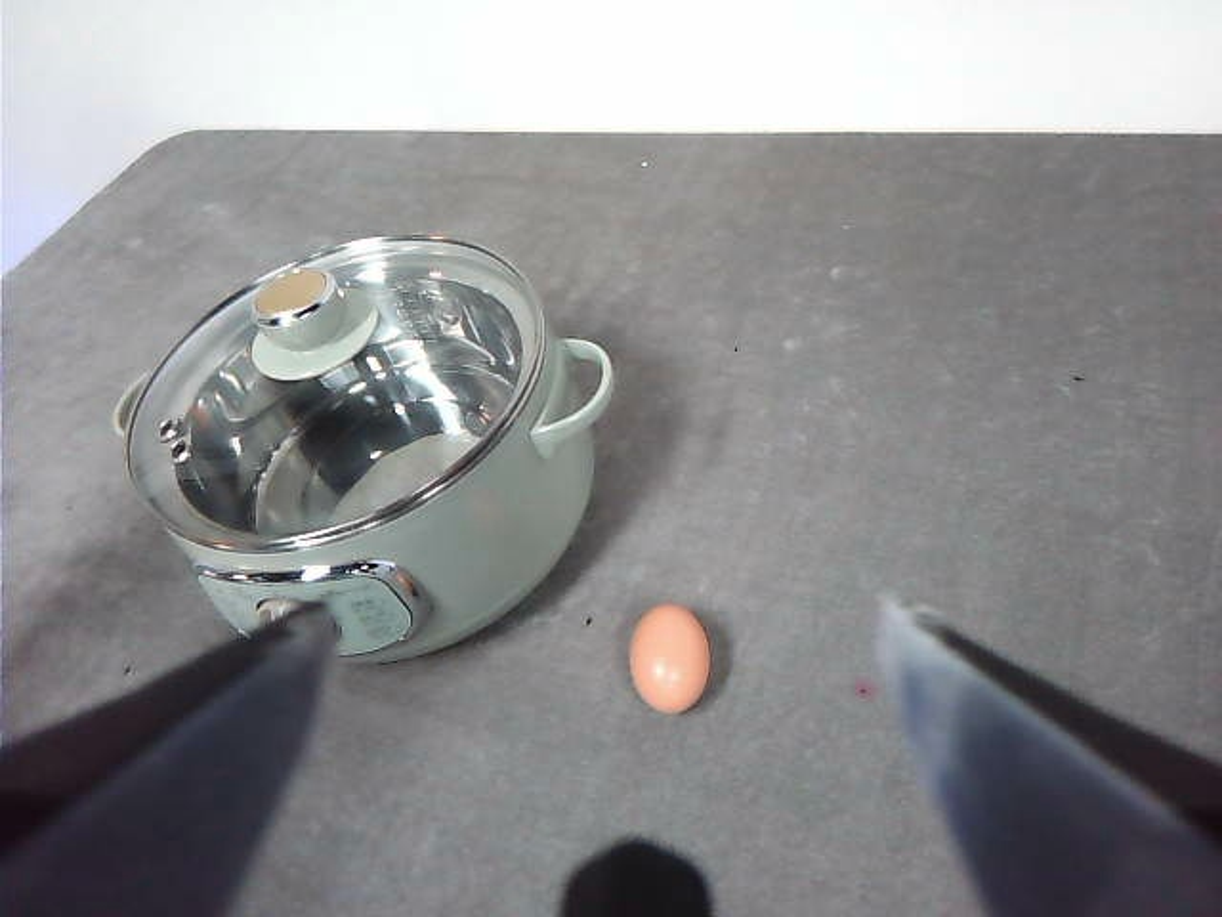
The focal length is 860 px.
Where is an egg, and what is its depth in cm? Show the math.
Location: (669, 658)
Endpoints: (670, 604), (670, 711)
Span in the image = 711 - 604 = 107 px
True span ~ 5.5 cm
Distance = focal length * true span / span in the image = 860 * 5.5 / 107 = 44.2 cm
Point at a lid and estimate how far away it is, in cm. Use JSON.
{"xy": [312, 440], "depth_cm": 55.9}
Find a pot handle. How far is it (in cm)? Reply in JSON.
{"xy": [548, 434], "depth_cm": 44.7}
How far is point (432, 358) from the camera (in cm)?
54.9
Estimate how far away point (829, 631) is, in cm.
47.1
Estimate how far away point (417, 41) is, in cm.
83.5
